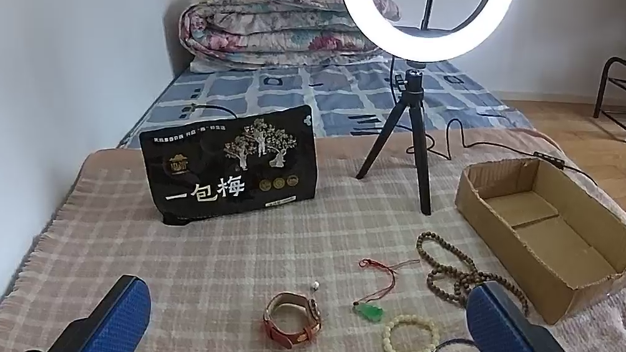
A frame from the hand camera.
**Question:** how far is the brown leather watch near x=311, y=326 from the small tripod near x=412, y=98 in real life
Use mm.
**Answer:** 336 millimeters

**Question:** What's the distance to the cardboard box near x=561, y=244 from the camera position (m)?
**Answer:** It's 0.440 meters away.

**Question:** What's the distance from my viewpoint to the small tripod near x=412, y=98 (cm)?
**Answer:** Approximately 52.1 centimeters.

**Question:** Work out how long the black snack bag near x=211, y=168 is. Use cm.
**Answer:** Around 23.3 centimeters, longest side.

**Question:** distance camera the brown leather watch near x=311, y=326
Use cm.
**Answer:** Around 35.7 centimeters.

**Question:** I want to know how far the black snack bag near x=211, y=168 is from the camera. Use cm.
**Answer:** 51.1 centimeters, roughly.

